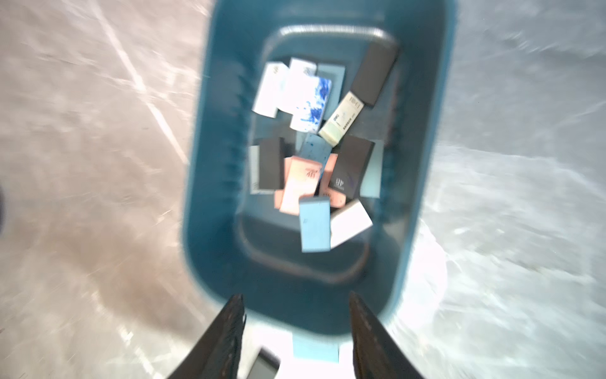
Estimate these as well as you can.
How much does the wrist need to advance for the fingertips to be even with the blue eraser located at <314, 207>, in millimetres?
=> About 78 millimetres
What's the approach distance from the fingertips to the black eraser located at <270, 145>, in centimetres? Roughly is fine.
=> About 12 centimetres
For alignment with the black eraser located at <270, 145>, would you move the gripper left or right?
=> Left
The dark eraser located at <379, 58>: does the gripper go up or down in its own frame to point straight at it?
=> Up
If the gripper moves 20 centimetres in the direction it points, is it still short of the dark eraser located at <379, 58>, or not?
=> No
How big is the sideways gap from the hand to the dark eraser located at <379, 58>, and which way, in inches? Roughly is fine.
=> 3 inches right
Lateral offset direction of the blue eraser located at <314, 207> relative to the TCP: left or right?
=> Right
